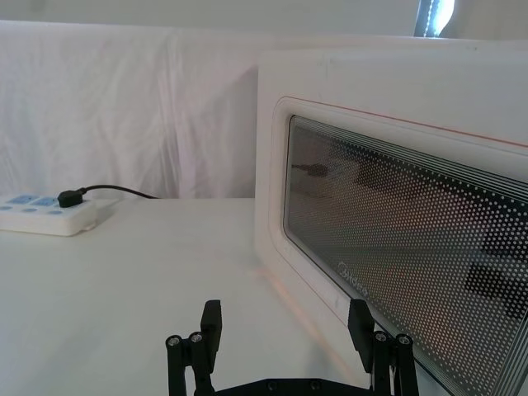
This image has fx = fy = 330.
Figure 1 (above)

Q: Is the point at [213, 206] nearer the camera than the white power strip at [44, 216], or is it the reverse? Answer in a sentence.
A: Comparing the point at [213, 206] and the white power strip at [44, 216], the smaller distance from the camera belongs to the white power strip at [44, 216].
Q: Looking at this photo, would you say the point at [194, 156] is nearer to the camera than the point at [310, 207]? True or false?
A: False.
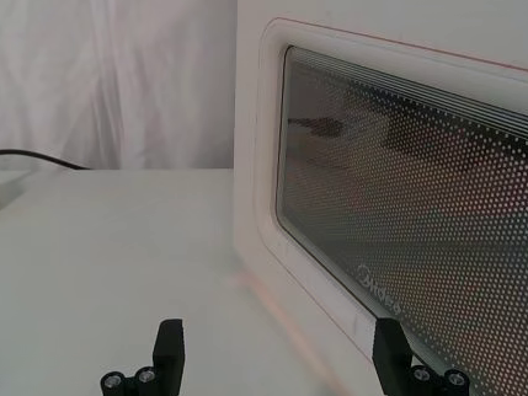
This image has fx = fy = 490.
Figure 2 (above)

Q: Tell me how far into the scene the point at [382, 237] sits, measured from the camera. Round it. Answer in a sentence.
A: Along the camera's viewing axis, the point at [382, 237] is 25 cm out.
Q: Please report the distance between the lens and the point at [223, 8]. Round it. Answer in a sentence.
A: From the look of it, the point at [223, 8] is 62 cm from the camera.
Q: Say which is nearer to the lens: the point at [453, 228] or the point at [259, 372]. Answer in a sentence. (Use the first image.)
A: For the point at [453, 228] versus the point at [259, 372], closer to the camera is the point at [453, 228].
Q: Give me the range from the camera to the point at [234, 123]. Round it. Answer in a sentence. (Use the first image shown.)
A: Seen from the camera, the point at [234, 123] lies at a depth of 65 cm.
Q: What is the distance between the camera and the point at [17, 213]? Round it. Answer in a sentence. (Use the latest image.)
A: Measured from the camera, the point at [17, 213] is 51 cm away.
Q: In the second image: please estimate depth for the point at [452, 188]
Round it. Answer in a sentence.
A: The depth at the point at [452, 188] is 21 cm.
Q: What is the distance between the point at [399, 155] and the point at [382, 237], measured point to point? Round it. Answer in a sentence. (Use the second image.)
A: In the real scene, the point at [399, 155] and the point at [382, 237] are separated by 5 cm, point to point.
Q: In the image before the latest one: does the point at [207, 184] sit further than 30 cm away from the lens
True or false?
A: True.
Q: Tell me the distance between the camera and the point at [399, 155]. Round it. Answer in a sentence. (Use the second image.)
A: The point at [399, 155] has a depth from the camera of 23 cm.
